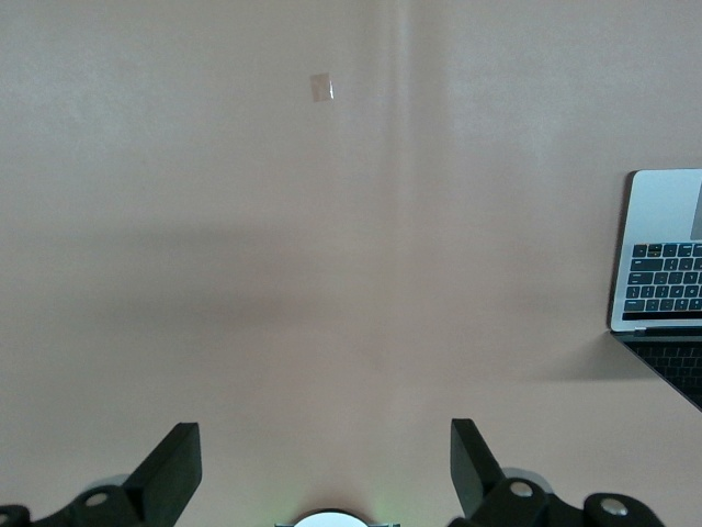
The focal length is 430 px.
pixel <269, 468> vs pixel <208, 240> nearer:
pixel <208, 240>
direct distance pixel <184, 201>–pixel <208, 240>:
0.056 meters
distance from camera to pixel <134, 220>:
0.528 meters
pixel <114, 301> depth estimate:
0.558 meters
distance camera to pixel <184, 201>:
0.521 meters
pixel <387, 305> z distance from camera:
0.559 meters
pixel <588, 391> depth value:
0.596 meters
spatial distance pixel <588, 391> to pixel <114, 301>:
0.661 meters
